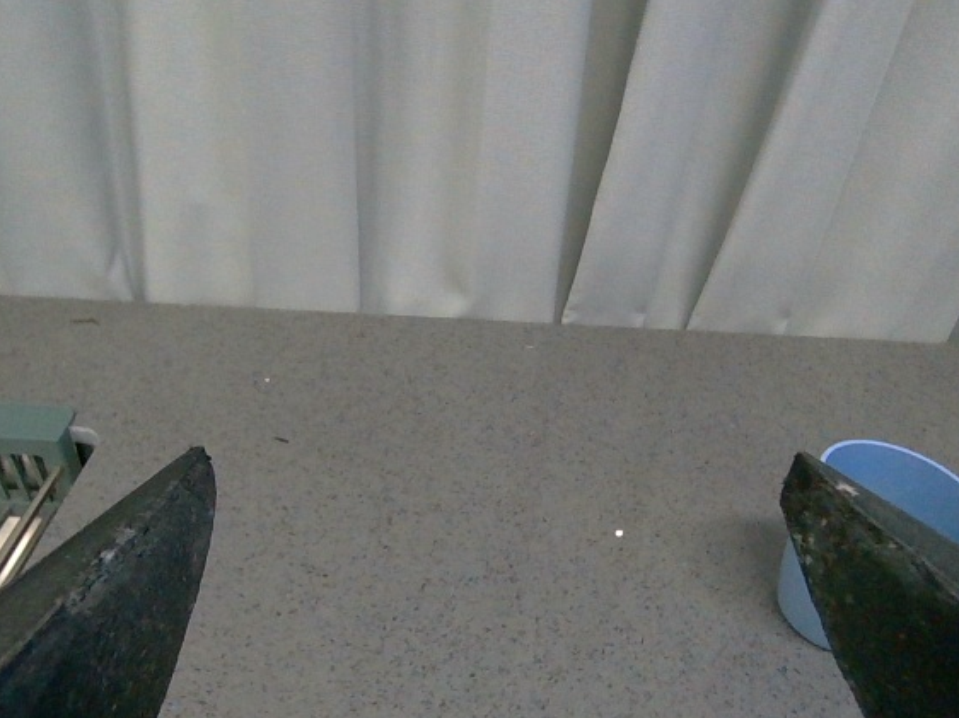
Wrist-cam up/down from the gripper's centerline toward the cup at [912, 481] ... Down
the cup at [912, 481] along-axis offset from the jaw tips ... 208 millimeters
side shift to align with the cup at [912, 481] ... 257 millimeters to the right
